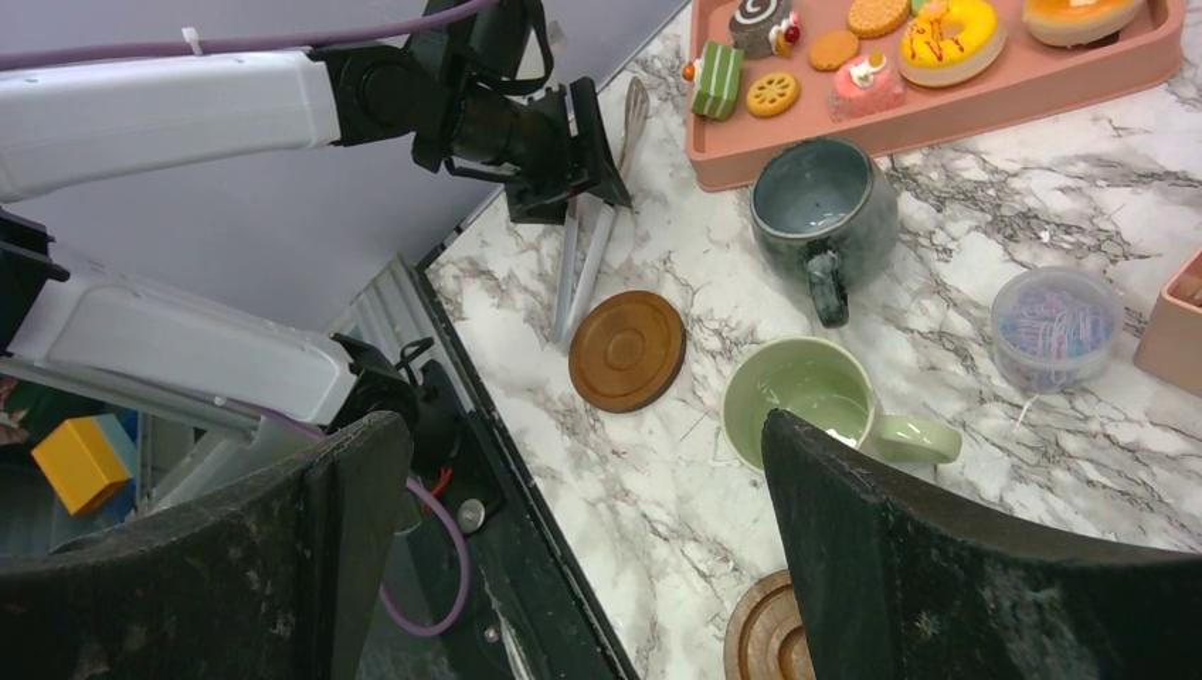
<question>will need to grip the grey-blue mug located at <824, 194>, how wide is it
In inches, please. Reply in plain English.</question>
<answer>Edge to edge, the grey-blue mug located at <824, 194> spans 3.5 inches.</answer>
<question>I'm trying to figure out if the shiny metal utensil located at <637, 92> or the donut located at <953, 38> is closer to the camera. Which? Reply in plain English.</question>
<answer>Depth-wise, of the shiny metal utensil located at <637, 92> and the donut located at <953, 38>, the nearer is the donut.</answer>
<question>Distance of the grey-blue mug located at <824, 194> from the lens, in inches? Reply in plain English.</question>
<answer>The distance from the camera to the grey-blue mug located at <824, 194> is 16.5 inches.</answer>
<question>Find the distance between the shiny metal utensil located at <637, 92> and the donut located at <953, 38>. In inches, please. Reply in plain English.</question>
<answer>The segment joining the shiny metal utensil located at <637, 92> and the donut located at <953, 38> has a length of 12.5 inches.</answer>
